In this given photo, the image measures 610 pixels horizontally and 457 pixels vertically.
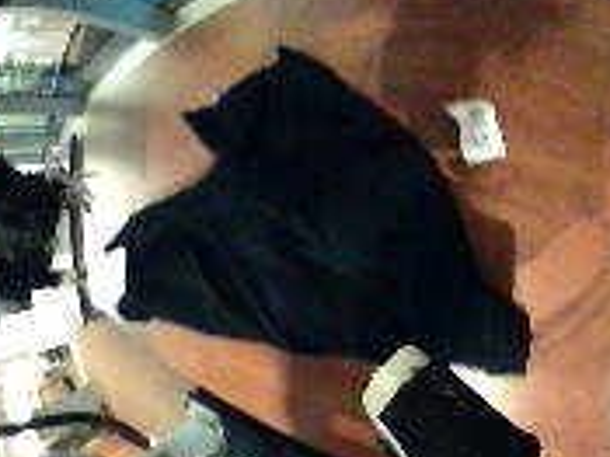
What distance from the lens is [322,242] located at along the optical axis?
0.235 m

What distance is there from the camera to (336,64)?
241 mm

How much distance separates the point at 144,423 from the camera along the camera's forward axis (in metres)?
2.664

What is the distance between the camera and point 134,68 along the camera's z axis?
482 millimetres

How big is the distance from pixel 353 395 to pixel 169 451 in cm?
45.3

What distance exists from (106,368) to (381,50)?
4.929m

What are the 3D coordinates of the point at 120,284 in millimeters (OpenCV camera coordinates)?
(-439, 115, 545)

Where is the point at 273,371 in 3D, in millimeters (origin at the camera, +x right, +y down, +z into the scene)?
(-43, 178, 301)

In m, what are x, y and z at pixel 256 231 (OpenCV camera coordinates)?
(-0.051, 0.003, 0.277)

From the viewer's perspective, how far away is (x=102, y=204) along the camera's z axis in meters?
0.579

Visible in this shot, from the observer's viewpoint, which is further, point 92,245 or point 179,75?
point 92,245

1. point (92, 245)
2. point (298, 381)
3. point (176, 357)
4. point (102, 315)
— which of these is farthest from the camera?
point (102, 315)

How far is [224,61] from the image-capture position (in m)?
0.323

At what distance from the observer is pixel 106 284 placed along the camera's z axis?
607 mm

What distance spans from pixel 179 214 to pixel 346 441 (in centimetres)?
36.1

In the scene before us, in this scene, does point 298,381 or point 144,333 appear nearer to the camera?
point 298,381

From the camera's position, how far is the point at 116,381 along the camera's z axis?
9.801 ft

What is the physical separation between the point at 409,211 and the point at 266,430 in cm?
49.4

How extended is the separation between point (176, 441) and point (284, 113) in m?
0.628

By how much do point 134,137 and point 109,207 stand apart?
194 mm

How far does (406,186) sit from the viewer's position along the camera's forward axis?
0.198m

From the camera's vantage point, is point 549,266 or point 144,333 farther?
point 144,333

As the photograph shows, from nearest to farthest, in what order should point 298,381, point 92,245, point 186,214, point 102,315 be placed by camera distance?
point 298,381 < point 186,214 < point 92,245 < point 102,315
